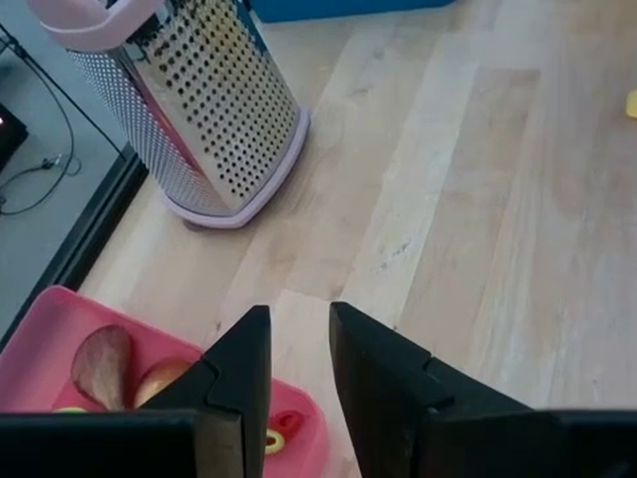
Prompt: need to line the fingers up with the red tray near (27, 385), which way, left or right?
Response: Left, judging by the image.

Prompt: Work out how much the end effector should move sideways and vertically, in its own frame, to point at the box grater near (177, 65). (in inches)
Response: To center the box grater near (177, 65) on the tool axis, the gripper moves 2.4 inches to the left and 2.7 inches up.

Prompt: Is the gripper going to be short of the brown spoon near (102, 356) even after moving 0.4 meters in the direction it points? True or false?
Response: false

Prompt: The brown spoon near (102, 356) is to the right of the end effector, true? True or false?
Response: false

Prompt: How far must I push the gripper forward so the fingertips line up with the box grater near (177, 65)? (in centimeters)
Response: Approximately 20.6 centimeters.

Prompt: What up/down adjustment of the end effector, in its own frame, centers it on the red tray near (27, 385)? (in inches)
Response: For the arm to point straight at the red tray near (27, 385), its up/down shift in the gripper frame is 7.7 inches down.

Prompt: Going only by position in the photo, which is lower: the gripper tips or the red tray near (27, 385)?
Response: The red tray near (27, 385) is lower in the photo.

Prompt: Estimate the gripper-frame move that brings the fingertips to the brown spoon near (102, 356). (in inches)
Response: Move the gripper 5.5 inches to the left, 6.3 inches down and 8.3 inches forward.

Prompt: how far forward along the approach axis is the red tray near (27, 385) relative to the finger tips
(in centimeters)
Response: About 21.9 centimeters, forward only.

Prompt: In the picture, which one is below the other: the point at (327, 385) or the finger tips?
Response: In the picture, the point at (327, 385) is below the finger tips.

